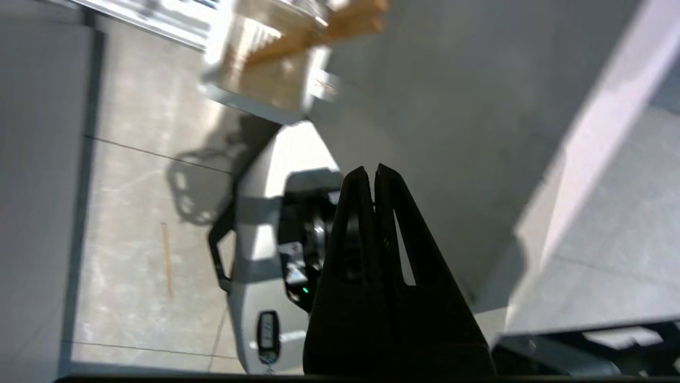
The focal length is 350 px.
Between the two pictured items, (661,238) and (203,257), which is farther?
(661,238)

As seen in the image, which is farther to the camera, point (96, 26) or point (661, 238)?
point (661, 238)

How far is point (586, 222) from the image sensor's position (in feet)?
3.908

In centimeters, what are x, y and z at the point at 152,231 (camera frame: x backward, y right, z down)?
(-88.3, -47.5, 8.6)

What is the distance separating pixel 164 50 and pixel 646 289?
196.4 cm

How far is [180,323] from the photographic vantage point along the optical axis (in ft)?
3.339

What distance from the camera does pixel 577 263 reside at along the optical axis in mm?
1284

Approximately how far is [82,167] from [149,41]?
0.327 meters

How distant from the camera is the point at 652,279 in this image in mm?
1431

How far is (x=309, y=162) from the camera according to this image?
62.9cm

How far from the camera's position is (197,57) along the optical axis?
0.742 meters

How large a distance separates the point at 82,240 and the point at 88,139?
26.4cm

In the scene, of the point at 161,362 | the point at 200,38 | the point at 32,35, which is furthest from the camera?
the point at 161,362

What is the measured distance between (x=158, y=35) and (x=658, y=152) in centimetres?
149.5

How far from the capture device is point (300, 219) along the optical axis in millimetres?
714

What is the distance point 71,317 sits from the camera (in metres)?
0.933

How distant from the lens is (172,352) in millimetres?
1057

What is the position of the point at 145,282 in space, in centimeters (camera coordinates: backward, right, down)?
(-93.8, -52.4, 23.0)

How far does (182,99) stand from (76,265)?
517 mm

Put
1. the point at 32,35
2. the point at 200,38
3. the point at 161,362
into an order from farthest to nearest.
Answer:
the point at 161,362
the point at 200,38
the point at 32,35

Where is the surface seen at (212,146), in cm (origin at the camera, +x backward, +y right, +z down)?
(-83.0, -30.0, -12.2)

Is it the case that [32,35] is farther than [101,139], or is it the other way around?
[101,139]

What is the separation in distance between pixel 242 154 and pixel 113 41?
1.123 ft
